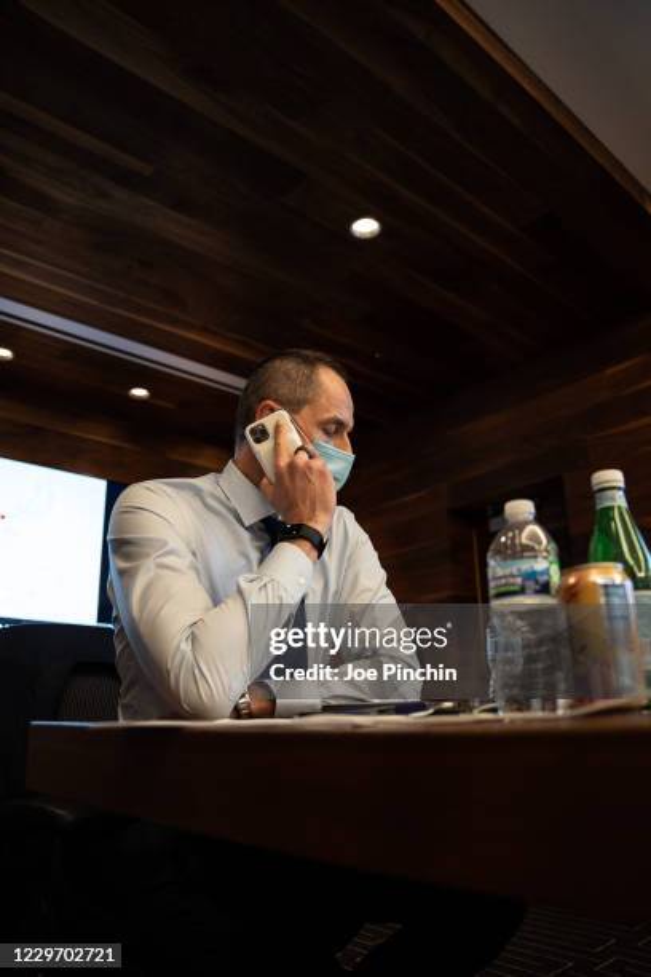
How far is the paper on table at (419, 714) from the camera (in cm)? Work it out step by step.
Edge pixels: (239, 721), (645, 707)
Actual span ≈ 26.5 cm
Apparent span = √((645 - 239)² + (721 - 707)²) = 406 px
Focal length ≈ 730 px
Distance from the camera = focal length × actual span / apparent span = 730 × 26.5 / 406 = 47.6 cm
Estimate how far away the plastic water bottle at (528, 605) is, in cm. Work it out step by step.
Edge pixels: (516, 499), (531, 711)
Actual span ≈ 19.8 cm
Apparent span = √((531 - 516)² + (711 - 499)²) = 213 px
Distance from the camera = focal length × actual span / apparent span = 730 × 19.8 / 213 = 67.9 cm
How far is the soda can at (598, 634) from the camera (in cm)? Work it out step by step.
Edge pixels: (591, 564), (609, 704)
Actual span ≈ 11.0 cm
Apparent span = √((609 - 591)² + (704 - 564)²) = 141 px
Distance from the camera = focal length × actual span / apparent span = 730 × 11.0 / 141 = 57.0 cm
